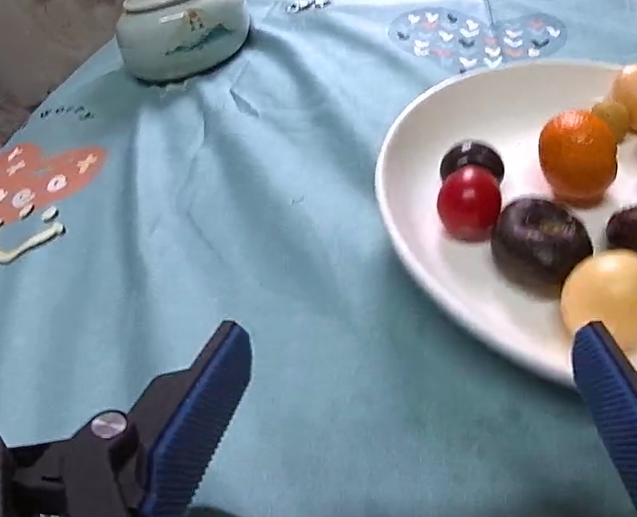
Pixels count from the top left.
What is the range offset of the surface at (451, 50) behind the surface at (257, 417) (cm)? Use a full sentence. Depth-wise, the surface at (451, 50) exceeds the surface at (257, 417) by 20.1 cm.
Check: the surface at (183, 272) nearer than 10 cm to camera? Nope
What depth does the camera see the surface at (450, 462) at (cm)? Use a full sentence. The surface at (450, 462) is at a depth of 16.4 cm.
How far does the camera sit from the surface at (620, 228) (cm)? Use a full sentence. Relative to the camera, the surface at (620, 228) sits at a depth of 17.9 cm.
